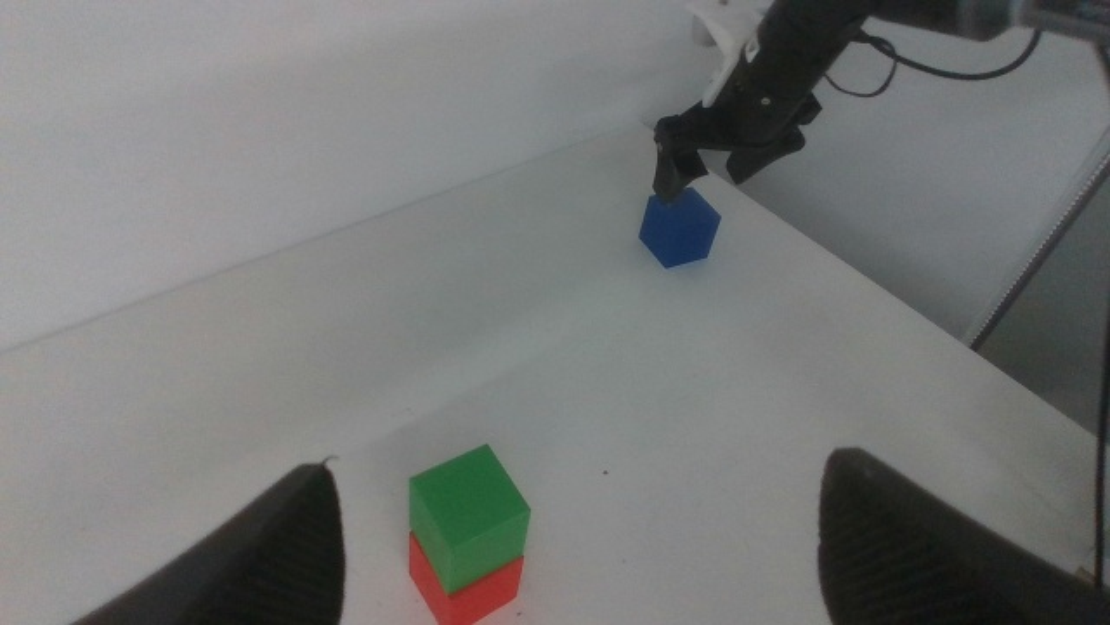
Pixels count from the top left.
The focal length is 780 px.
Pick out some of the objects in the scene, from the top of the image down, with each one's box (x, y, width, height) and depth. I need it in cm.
green cube: [409, 444, 122, 150], 42.0 cm
red cube: [409, 533, 115, 92], 46.2 cm

